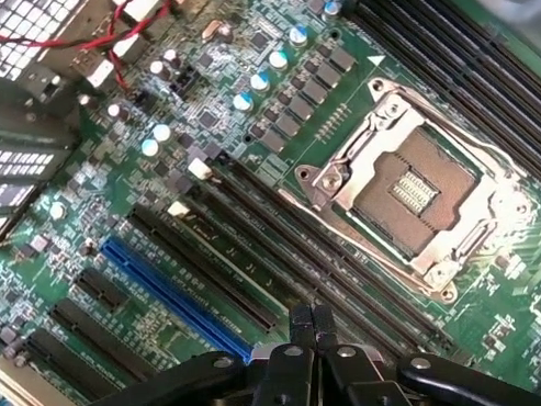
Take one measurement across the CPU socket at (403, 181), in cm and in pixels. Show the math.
True size ≈ 8.2 cm
Edges: (348, 137), (480, 243)
Size in the image = √((480 - 348)² + (243 - 137)²) = 169 px
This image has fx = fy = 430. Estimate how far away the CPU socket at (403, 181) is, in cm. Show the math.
Distance = focal length × true size / size in the image = 430 × 8.2 / 169 = 20.9 cm
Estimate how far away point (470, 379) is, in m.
0.10
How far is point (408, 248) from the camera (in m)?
0.21
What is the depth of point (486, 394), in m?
0.09
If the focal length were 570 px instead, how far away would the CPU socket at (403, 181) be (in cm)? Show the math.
Distance = focal length × true size / size in the image = 570 × 8.2 / 169 = 27.7 cm
